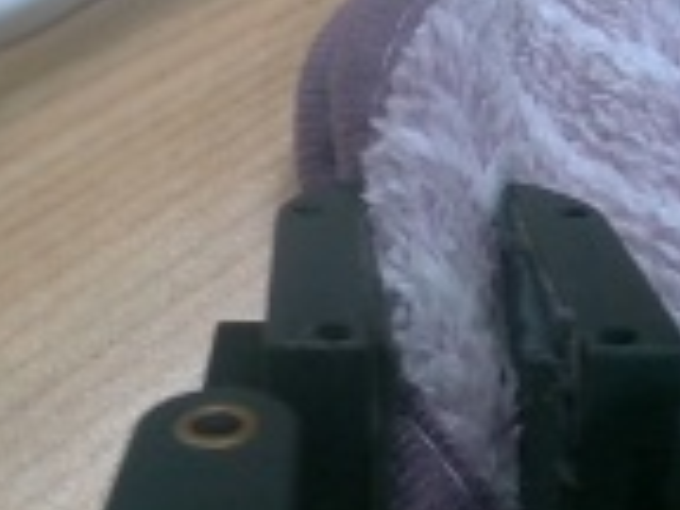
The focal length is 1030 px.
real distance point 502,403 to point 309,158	4 centimeters
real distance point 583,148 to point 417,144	2 centimeters
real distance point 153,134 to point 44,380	3 centimeters
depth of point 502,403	9 centimeters
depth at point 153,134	13 centimeters
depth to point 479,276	10 centimeters
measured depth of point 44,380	11 centimeters
